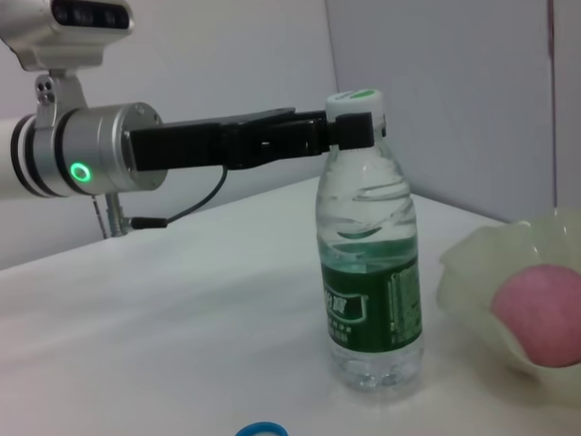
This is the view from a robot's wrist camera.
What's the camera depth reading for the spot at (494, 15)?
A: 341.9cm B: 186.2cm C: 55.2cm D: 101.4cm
C: 55.2cm

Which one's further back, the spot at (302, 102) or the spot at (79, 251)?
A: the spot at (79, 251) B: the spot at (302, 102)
B: the spot at (302, 102)

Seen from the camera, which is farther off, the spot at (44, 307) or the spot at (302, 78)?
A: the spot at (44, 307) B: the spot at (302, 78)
B: the spot at (302, 78)

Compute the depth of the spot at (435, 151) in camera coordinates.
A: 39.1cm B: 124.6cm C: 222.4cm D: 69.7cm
D: 69.7cm

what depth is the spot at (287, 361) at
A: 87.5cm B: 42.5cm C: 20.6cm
B: 42.5cm

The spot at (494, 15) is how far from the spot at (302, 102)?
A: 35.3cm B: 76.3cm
A: 35.3cm

